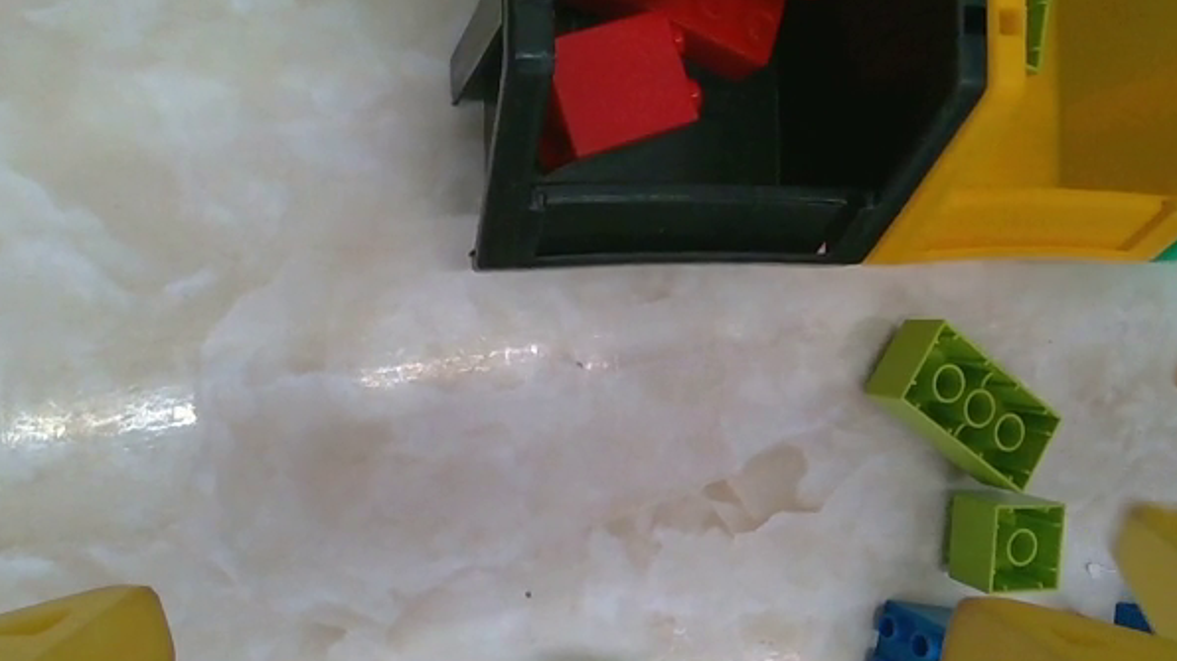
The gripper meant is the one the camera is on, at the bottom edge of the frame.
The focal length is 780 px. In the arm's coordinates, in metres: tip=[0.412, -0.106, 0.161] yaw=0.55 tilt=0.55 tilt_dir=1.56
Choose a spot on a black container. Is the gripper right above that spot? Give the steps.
Black container: at (806, 154)
Going straight down, the gripper lands at: (402, 466)
Gap right in the picture ≈ 0.123 m
Gap up in the picture ≈ 0.098 m
Picture right, in the arm's axes = (cos(yaw), sin(yaw)) = (cos(0.55), sin(0.55)) = (0.853, 0.523)
Picture up, in the arm's axes = (-sin(yaw), cos(yaw)) = (-0.523, 0.853)
Move = gap right * picture right + gap up * picture up = 0.123 * (0.853, 0.523) + 0.098 * (-0.523, 0.853) = (0.054, 0.148) m
Goal = tip + move = (0.412, -0.106) + (0.054, 0.148) = (0.466, 0.042) m
Length of the move = sqrt(0.054^2 + 0.148^2) = 0.158 m
Lined up (within 0.02 m)? 0.158 >= 0.02, so no
